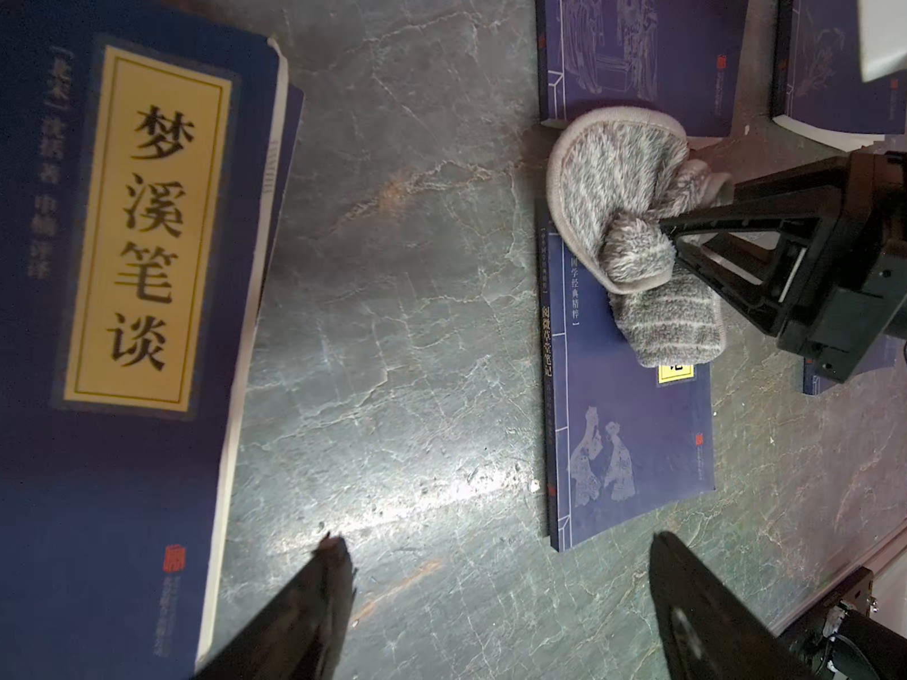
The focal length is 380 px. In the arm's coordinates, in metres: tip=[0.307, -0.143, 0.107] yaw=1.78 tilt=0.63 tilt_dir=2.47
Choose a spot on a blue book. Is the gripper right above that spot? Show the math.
Blue book: pixel (626, 459)
Going straight down, the gripper lands at: (400, 436)
Error right in the image ≈ 0.141 m
Error up in the image ≈ -0.035 m
Image right, in the arm's axes = (cos(yaw), sin(yaw)) = (cos(1.78), sin(1.78)) = (-0.208, 0.978)
Image up, in the arm's axes = (-sin(yaw), cos(yaw)) = (-0.978, -0.208)
Move = error right × image right + error up × image up = 0.141 × (-0.208, 0.978) + (-0.035) × (-0.978, -0.208) = (0.005, 0.145) m
Goal = tip + move = (0.307, -0.143) + (0.005, 0.145) = (0.312, 0.002) m
Length of the move = √(0.005² + 0.145²) = 0.145 m
Lined up (within 0.02 m)? 0.145 ≥ 0.02, so no
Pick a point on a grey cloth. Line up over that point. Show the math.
Grey cloth: pixel (615, 171)
Going straight down, the gripper lands at: (400, 436)
Error right in the image ≈ 0.111 m
Error up in the image ≈ 0.123 m
Image right, in the arm's axes = (cos(yaw), sin(yaw)) = (cos(1.78), sin(1.78)) = (-0.208, 0.978)
Image up, in the arm's axes = (-sin(yaw), cos(yaw)) = (-0.978, -0.208)
Move = error right × image right + error up × image up = 0.111 × (-0.208, 0.978) + 0.123 × (-0.978, -0.208) = (-0.143, 0.083) m
Goal = tip + move = (0.307, -0.143) + (-0.143, 0.083) = (0.164, -0.060) m
Length of the move = √((-0.143)² + 0.083²) = 0.165 m
Already lined up (within 0.02 m)? 0.165 ≥ 0.02, so no
